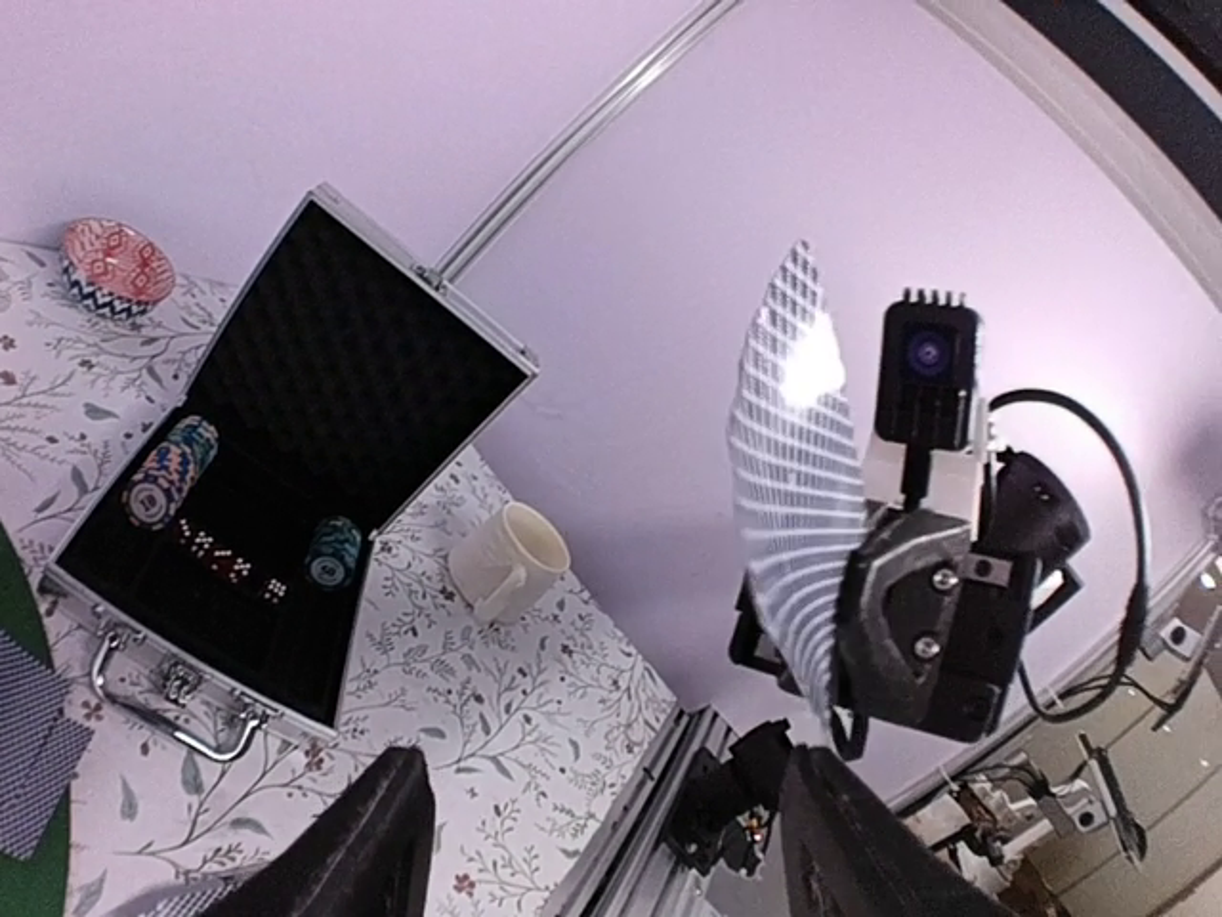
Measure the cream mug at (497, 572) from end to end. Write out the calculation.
Real span ≈ 11.9 cm
Endpoints: (465, 599), (553, 527)
Span in the image = √((553 − 465)² + (599 − 527)²) = 114 px
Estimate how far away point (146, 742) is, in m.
0.272
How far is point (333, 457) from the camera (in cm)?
49.1
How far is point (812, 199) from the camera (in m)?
0.791
